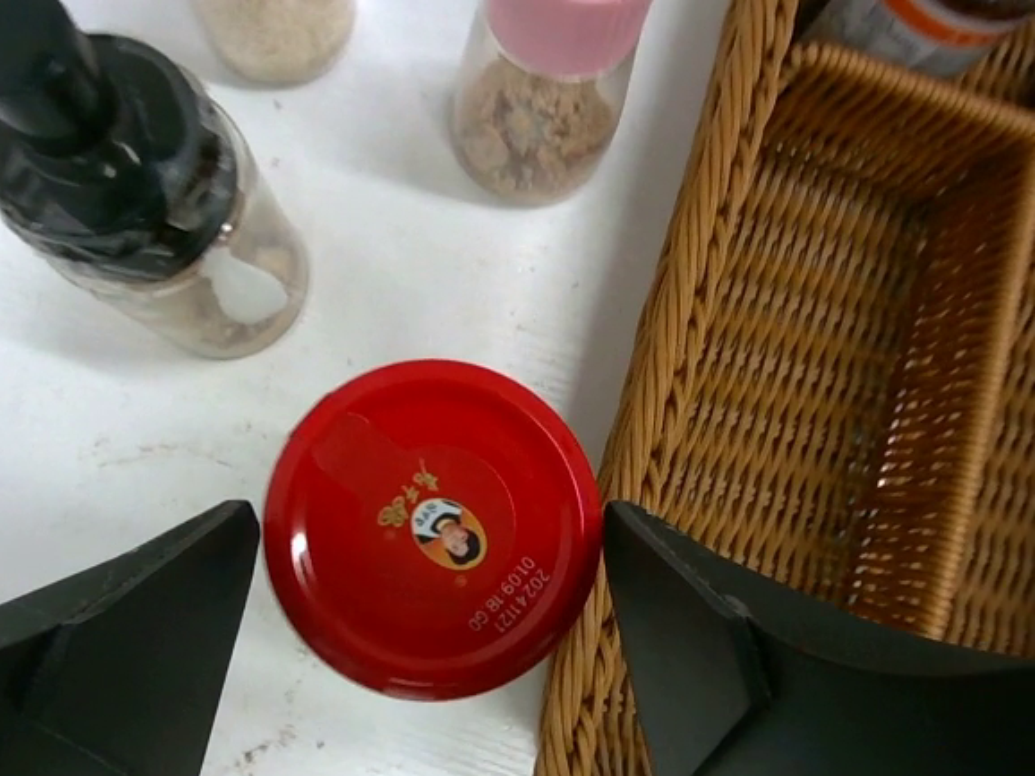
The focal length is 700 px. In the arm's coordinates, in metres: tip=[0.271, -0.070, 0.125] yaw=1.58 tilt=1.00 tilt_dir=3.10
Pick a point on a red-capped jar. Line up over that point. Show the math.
Red-capped jar: pixel (432, 518)
Where the gripper would land: (426, 517)
Error right in the picture ≈ 0.001 m
Error up in the picture ≈ -0.001 m
Picture right, in the arm's axes = (cos(yaw), sin(yaw)) = (cos(1.58), sin(1.58)) = (-0.009, 1.000)
Picture up, in the arm's axes = (-sin(yaw), cos(yaw)) = (-1.000, -0.009)
Move = error right * picture right + error up * picture up = 0.001 * (-0.009, 1.000) + (-0.001) * (-1.000, -0.009) = (0.001, 0.001) m
Goal = tip + move = (0.271, -0.070) + (0.001, 0.001) = (0.272, -0.069) m
Length of the move = sqrt(0.001^2 + 0.001^2) = 0.001 m
Already lined up (within 0.02 m)? 0.001 < 0.02, so yes
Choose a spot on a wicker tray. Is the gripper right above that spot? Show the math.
Wicker tray: pixel (826, 416)
Where the gripper would land: (426, 517)
Error right in the picture ≈ 0.157 m
Error up in the picture ≈ 0.038 m
Picture right, in the arm's axes = (cos(yaw), sin(yaw)) = (cos(1.58), sin(1.58)) = (-0.009, 1.000)
Picture up, in the arm's axes = (-sin(yaw), cos(yaw)) = (-1.000, -0.009)
Move = error right * picture right + error up * picture up = 0.157 * (-0.009, 1.000) + 0.038 * (-1.000, -0.009) = (-0.039, 0.157) m
Goal = tip + move = (0.271, -0.070) + (-0.039, 0.157) = (0.232, 0.087) m
Length of the move = sqrt((-0.039)^2 + 0.157^2) = 0.162 m
Lined up (within 0.02 m)? 0.162 >= 0.02, so no
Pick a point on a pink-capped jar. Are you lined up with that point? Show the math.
Pink-capped jar: pixel (547, 63)
Where the gripper would land: (426, 517)
Error right in the picture ≈ 0.036 m
Error up in the picture ≈ 0.130 m
Picture right, in the arm's axes = (cos(yaw), sin(yaw)) = (cos(1.58), sin(1.58)) = (-0.009, 1.000)
Picture up, in the arm's axes = (-sin(yaw), cos(yaw)) = (-1.000, -0.009)
Move = error right * picture right + error up * picture up = 0.036 * (-0.009, 1.000) + 0.130 * (-1.000, -0.009) = (-0.130, 0.035) m
Goal = tip + move = (0.271, -0.070) + (-0.130, 0.035) = (0.141, -0.035) m
Length of the move = sqrt((-0.130)^2 + 0.035^2) = 0.135 m
Lined up (within 0.02 m)? 0.135 >= 0.02, so no
